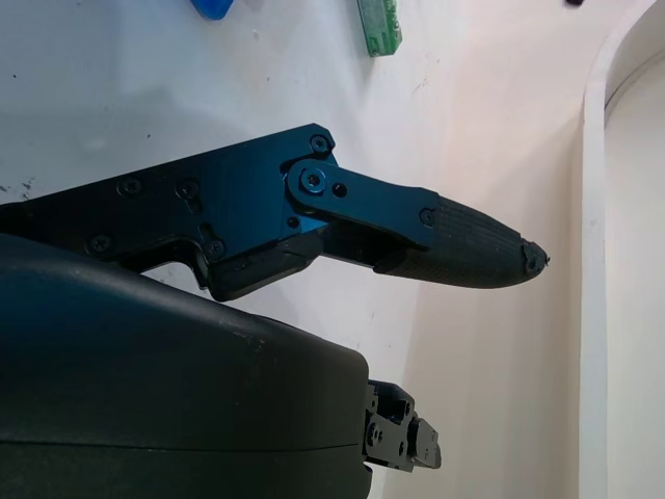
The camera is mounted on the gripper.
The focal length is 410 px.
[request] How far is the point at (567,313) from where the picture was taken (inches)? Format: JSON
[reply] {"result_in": 22.1}
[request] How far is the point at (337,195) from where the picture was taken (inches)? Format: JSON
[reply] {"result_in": 3.4}
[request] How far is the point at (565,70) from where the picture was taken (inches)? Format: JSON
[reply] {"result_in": 28.7}
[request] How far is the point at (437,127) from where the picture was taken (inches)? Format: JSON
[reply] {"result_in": 25.7}
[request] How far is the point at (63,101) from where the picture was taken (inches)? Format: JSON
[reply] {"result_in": 5.9}
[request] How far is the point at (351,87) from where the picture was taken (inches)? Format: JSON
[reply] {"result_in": 14.4}
